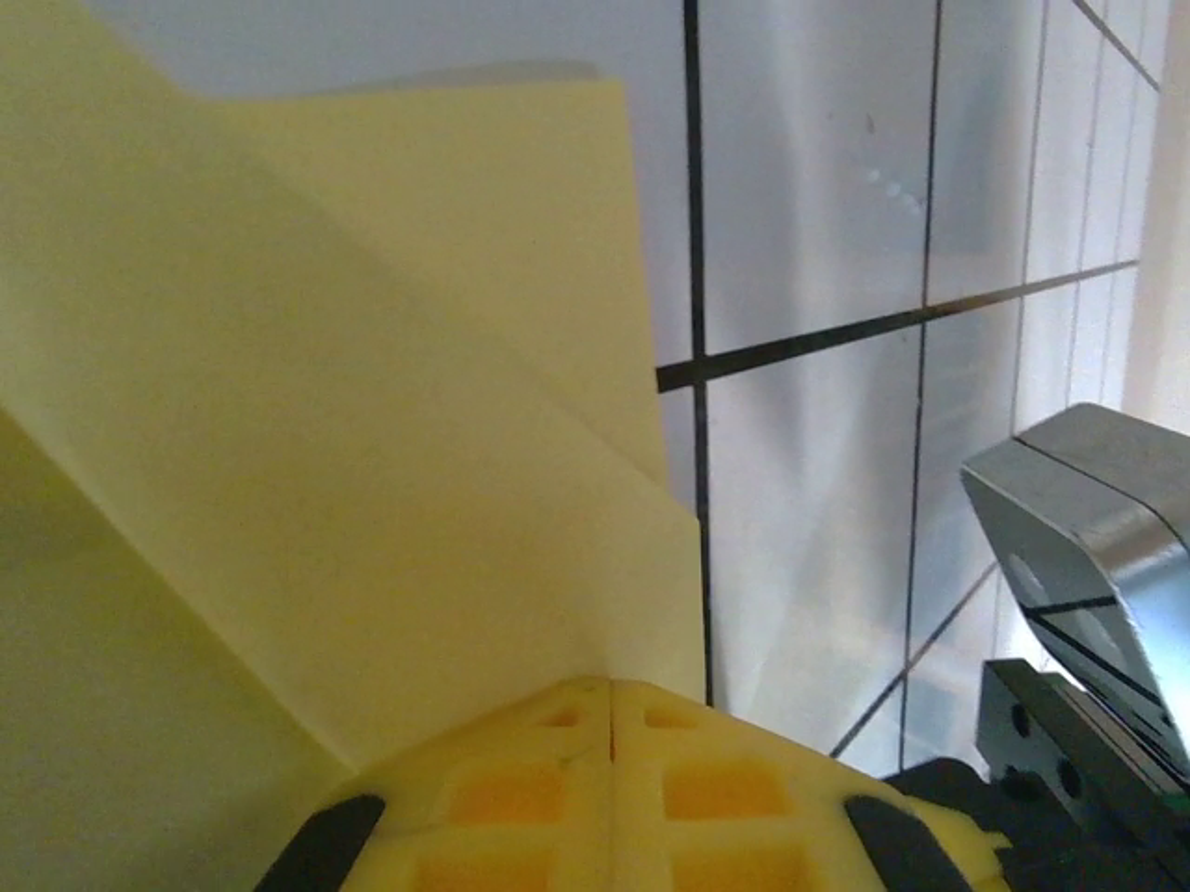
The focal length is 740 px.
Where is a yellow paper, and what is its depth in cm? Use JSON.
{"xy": [357, 484], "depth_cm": 7.3}
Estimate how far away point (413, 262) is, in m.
0.074
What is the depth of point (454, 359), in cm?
7.9
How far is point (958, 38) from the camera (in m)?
0.179
